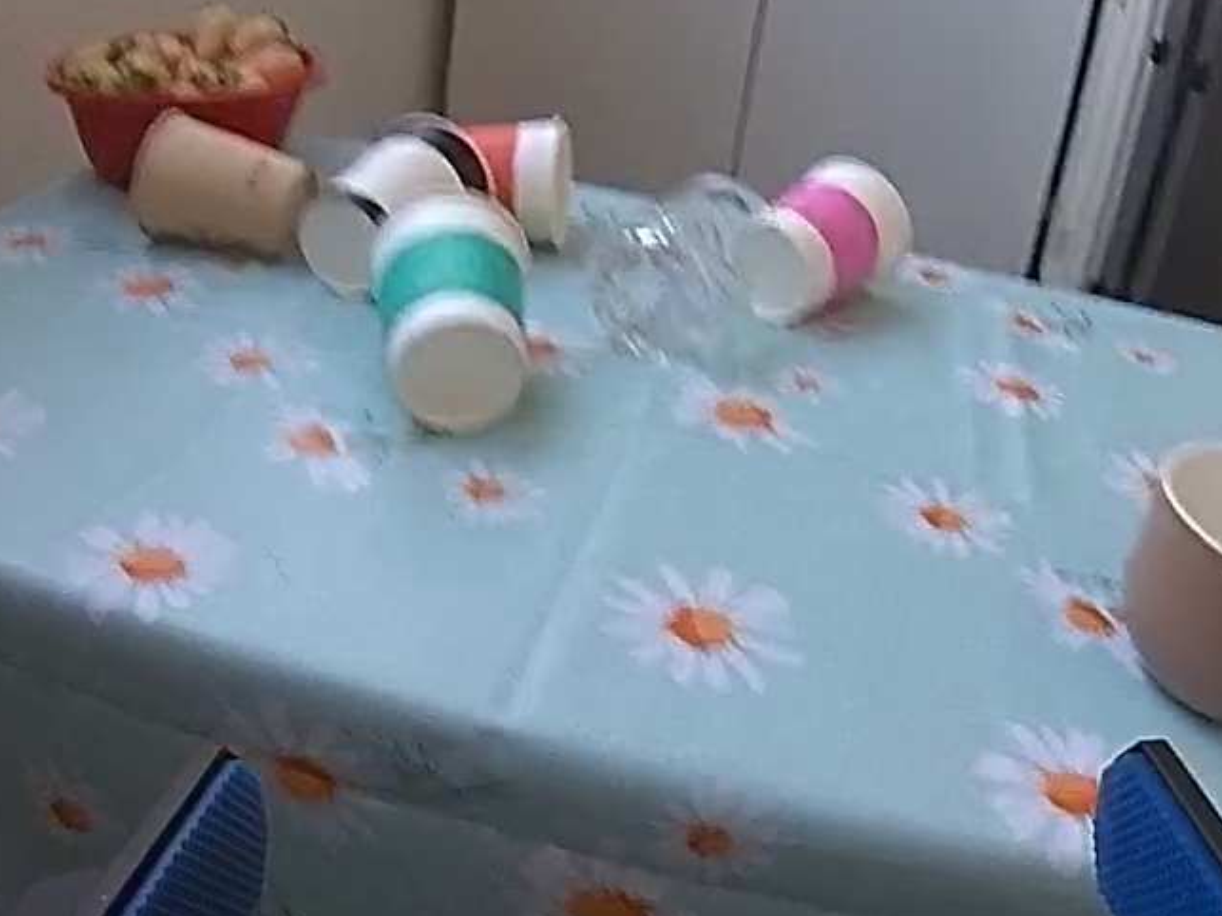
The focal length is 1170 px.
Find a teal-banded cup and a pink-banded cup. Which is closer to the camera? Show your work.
Teal-banded cup: pixel (451, 316), depth ≈ 44.3 cm
Pink-banded cup: pixel (827, 240), depth ≈ 60.3 cm
Comparison: 44.3 < 60.3
Closer: teal-banded cup
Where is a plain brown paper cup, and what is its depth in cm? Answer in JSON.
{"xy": [219, 183], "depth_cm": 57.0}
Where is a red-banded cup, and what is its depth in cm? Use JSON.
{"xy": [527, 173], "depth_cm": 62.4}
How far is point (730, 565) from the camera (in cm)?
41.6
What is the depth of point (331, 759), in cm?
34.2
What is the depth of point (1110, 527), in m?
0.48
